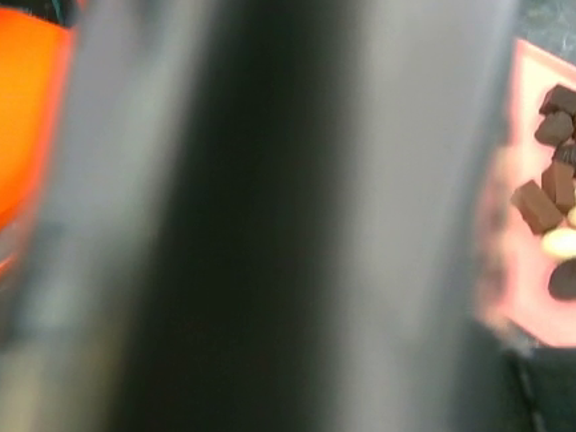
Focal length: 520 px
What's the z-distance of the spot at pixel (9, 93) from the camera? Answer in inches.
16.9 in.

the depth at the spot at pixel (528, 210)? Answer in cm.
35.3 cm.

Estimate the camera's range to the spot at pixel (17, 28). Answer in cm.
46.1 cm.

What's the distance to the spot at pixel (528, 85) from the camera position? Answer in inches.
16.4 in.

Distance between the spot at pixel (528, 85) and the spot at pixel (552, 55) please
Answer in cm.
4.9 cm.

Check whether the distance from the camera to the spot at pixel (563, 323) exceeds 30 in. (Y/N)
N.

